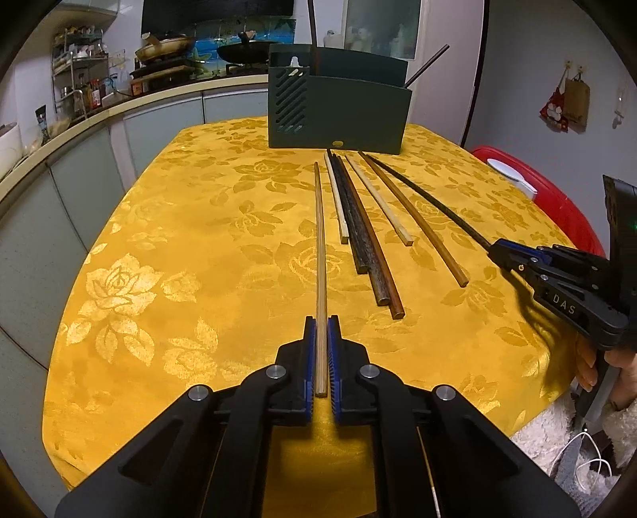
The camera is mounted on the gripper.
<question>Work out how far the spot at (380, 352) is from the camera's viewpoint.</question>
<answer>about 124 millimetres</answer>
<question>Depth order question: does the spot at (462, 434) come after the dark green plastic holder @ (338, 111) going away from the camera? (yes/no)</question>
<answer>no</answer>
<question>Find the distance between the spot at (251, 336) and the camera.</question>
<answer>about 127 millimetres</answer>
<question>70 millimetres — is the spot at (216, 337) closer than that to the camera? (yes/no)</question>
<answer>no</answer>
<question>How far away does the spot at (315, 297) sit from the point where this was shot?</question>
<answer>about 149 millimetres</answer>
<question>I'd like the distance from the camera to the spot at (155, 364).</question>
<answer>about 106 millimetres</answer>
